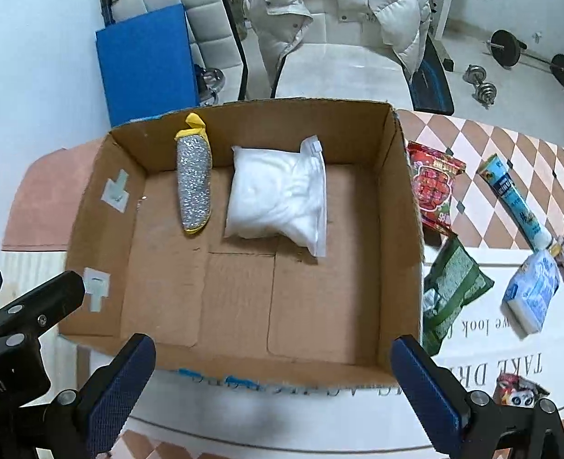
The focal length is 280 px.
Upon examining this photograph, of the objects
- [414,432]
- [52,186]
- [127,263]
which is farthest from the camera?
[52,186]

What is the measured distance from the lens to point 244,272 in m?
0.313

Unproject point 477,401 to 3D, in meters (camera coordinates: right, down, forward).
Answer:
(0.060, 0.050, 0.058)

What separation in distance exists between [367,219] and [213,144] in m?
0.200

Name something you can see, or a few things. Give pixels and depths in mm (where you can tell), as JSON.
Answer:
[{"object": "white soft bag", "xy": [279, 201], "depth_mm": 275}, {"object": "blue tissue pack", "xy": [532, 295]}, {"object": "blue tube", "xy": [516, 205], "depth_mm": 288}, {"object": "green pack", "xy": [451, 292], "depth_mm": 248}, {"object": "open cardboard box", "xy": [399, 265], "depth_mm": 236}, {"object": "white jacket", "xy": [343, 2]}]

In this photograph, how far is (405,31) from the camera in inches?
26.61

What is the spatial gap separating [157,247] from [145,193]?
0.088 meters

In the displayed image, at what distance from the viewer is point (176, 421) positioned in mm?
271

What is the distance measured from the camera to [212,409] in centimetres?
27.4

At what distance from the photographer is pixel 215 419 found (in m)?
0.269

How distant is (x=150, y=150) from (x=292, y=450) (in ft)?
1.334

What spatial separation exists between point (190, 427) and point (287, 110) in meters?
0.378

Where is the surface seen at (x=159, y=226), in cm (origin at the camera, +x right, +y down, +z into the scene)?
(-16.1, -0.6, 34.6)

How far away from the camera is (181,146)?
28.2cm

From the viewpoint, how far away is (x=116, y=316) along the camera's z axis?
0.304 m

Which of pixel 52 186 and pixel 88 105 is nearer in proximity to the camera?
pixel 52 186

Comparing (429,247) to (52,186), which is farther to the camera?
(52,186)

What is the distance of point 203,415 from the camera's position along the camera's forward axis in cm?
27.2
